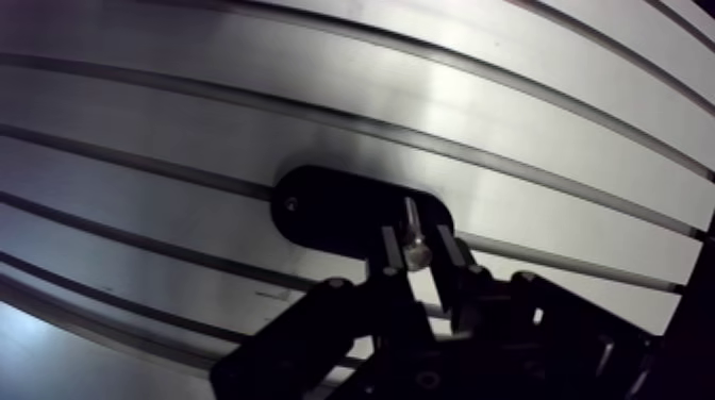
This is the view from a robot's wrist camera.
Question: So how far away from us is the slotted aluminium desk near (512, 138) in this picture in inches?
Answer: Roughly 8.8 inches from the viewpoint.

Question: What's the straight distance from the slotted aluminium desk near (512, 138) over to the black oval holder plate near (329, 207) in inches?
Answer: 4.5 inches or so.

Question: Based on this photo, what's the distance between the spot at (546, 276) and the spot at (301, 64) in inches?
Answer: Roughly 8.1 inches in a straight line.

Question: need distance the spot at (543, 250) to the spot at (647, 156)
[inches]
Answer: roughly 4.2 inches

